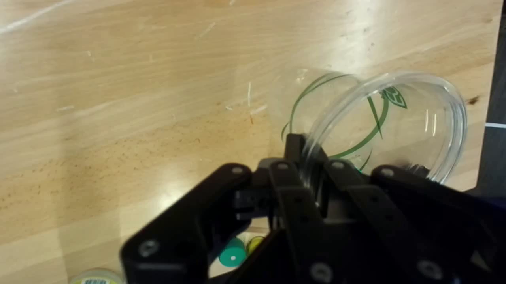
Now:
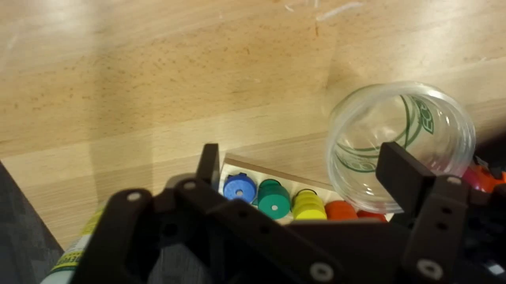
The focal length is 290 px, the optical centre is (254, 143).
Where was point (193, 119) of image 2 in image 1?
[156, 197]
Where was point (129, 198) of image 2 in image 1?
on the gripper
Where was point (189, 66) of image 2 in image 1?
[150, 156]
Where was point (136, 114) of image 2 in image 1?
[103, 199]
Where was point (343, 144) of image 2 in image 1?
hidden
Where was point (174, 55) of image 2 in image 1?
[136, 149]
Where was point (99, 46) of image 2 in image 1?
[65, 149]
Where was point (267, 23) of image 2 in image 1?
[212, 119]
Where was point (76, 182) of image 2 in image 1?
[46, 266]
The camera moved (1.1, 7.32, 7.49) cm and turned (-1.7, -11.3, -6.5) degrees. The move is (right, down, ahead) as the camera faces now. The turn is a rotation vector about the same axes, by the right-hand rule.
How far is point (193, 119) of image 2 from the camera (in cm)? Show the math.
Same point in image 1: (156, 197)
Lens distortion: small
Corrected for the turn = (156, 197) rotated by (1.7, 11.3, 6.5) degrees = (212, 178)
Disparity in y = 178 - 119 = 59 px
Pixels from centre = 178 - 143 = 35 px
Depth = (focal length * move down - pixels from centre * move ahead) / disparity = (290 * 7.32 - 35 * 7.49) / 59 = (2122.8 - 262.15) / 59 = 1860.65 / 59 = 31.5 cm
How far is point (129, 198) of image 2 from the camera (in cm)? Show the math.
Same point in image 1: it moves with the camera, so can't triangulate
Depth ≈ 10.1 cm
